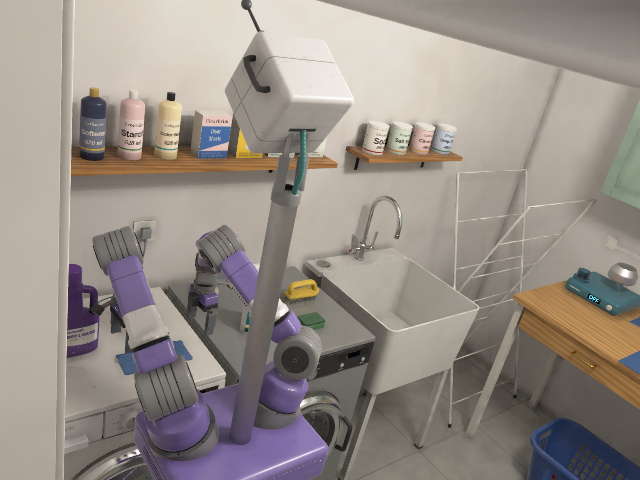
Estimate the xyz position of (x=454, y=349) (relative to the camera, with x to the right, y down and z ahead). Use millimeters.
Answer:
(609, 496, 2599)

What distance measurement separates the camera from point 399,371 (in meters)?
2.404

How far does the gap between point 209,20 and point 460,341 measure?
5.577 ft

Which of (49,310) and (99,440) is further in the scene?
(99,440)

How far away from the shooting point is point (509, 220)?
348.4 centimetres

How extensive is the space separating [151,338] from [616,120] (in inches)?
105.08

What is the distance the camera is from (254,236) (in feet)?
7.886

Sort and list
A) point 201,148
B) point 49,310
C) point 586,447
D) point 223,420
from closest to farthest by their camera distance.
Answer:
1. point 49,310
2. point 223,420
3. point 201,148
4. point 586,447

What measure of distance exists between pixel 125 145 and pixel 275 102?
0.959 metres

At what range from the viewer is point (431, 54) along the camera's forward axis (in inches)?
99.49

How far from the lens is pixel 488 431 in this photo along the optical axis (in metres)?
3.134

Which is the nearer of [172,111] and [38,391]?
[38,391]

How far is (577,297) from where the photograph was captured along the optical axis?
2814mm

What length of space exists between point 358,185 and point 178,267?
2.951 feet

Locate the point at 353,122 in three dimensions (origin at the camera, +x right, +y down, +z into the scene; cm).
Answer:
(14.2, -50.0, 244.0)

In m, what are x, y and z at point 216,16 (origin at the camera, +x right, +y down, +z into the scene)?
(-0.340, -0.733, 1.882)

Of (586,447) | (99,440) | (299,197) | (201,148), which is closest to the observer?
(299,197)

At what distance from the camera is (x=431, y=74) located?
8.474ft

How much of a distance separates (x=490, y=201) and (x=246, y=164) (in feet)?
6.026

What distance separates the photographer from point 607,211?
118.46 inches

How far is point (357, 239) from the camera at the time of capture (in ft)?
9.176

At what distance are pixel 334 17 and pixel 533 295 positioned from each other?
1.572m

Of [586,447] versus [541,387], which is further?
[541,387]
